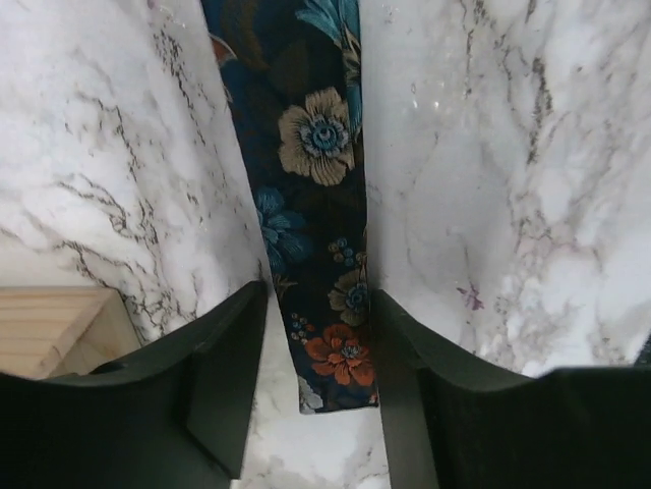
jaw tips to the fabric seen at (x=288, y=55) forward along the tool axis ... 1.6 centimeters
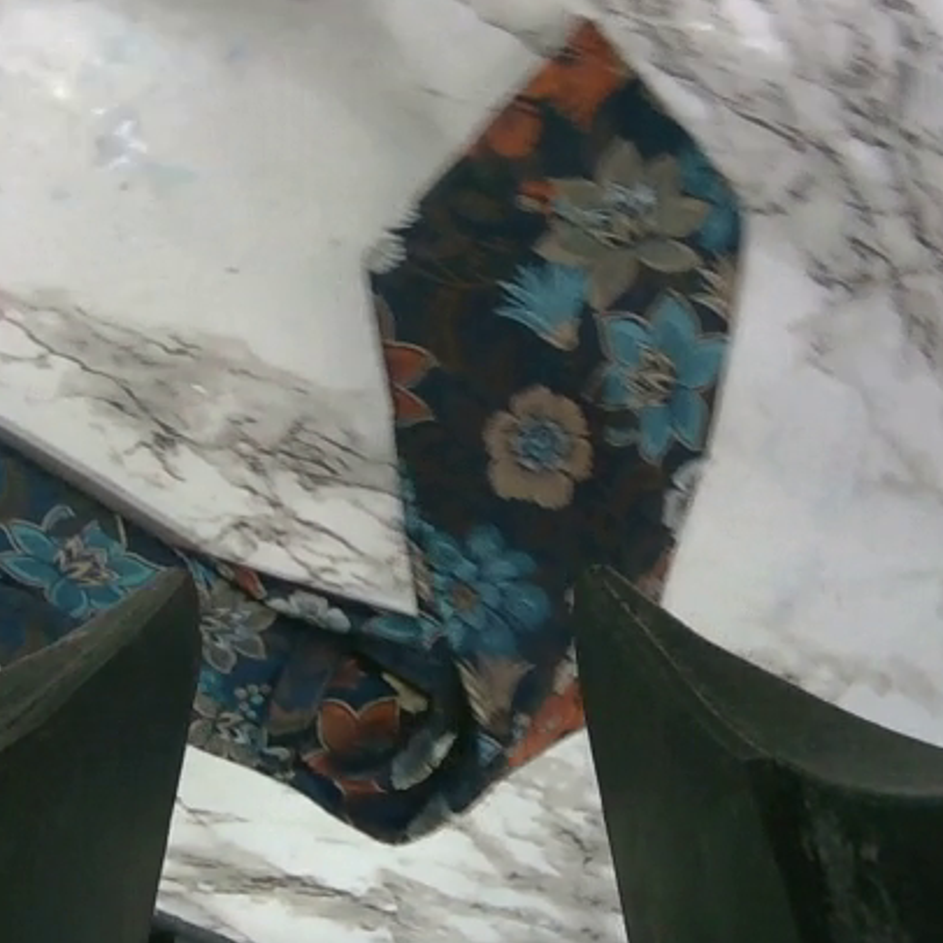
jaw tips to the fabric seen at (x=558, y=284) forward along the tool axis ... 6.8 centimeters
